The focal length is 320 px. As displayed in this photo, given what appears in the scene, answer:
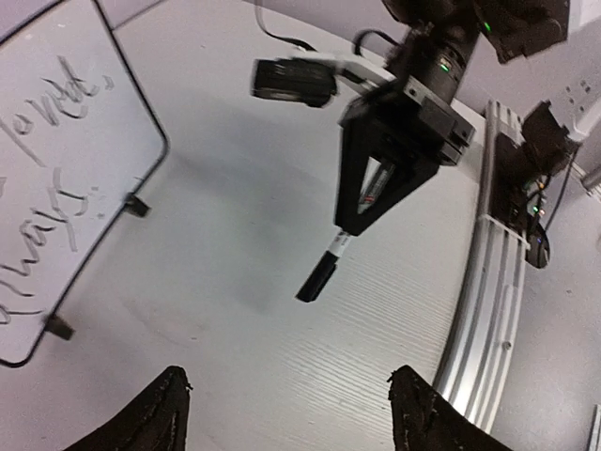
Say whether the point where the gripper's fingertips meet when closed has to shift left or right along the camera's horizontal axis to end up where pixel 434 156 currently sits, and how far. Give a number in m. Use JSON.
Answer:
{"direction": "right", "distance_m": 0.099}

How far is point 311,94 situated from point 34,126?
0.718ft

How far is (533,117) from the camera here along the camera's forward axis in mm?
352

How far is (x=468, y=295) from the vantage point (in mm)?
349

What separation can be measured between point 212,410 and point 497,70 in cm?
69.0

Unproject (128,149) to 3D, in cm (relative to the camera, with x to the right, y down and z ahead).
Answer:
(-16.7, -7.1, 29.1)

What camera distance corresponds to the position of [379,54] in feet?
1.836

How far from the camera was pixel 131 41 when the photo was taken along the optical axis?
46.1 centimetres

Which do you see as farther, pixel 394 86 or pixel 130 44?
pixel 130 44

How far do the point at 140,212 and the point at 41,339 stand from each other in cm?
18.0

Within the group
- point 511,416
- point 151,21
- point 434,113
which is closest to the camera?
point 434,113

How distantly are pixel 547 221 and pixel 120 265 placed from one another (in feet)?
2.085

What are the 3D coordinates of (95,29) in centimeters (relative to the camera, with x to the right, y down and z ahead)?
(-17.1, -16.5, 20.7)

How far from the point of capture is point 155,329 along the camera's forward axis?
28.1 centimetres

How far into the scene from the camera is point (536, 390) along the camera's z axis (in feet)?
0.975

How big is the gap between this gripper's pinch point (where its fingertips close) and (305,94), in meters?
0.171

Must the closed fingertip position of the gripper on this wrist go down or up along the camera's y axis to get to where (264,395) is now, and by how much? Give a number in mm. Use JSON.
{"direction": "down", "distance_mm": 114}

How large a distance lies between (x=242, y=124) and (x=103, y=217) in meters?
0.215

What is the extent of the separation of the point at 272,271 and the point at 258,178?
0.375ft

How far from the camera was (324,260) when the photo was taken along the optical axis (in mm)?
228

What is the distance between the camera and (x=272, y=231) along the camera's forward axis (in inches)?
13.73

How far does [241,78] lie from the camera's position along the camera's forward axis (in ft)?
1.476

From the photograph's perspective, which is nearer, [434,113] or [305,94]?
[434,113]

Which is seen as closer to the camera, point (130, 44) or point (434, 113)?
point (434, 113)

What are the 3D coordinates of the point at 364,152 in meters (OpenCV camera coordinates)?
(0.049, -0.045, 0.209)

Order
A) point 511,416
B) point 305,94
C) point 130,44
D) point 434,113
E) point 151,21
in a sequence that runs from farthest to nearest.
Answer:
point 151,21
point 130,44
point 511,416
point 305,94
point 434,113

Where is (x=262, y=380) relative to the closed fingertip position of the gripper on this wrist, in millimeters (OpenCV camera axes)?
(-29, 101, 185)
